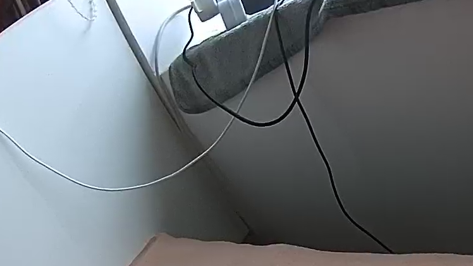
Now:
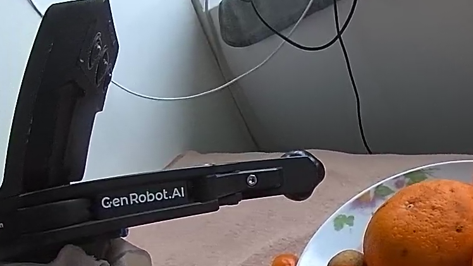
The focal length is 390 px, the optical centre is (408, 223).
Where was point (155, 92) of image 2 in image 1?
[114, 181]
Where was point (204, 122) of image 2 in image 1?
[174, 202]
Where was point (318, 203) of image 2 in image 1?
out of view
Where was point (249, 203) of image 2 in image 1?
out of view
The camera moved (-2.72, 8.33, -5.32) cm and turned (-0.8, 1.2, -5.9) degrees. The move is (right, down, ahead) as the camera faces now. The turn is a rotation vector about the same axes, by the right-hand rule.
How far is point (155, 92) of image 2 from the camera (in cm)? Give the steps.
Match in image 1: (114, 181)
Lens distortion: too large to triangulate
Estimated depth ~ 47.0 cm
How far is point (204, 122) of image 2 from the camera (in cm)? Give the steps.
Match in image 1: (174, 202)
Lens distortion: too large to triangulate
Estimated depth ~ 56.4 cm
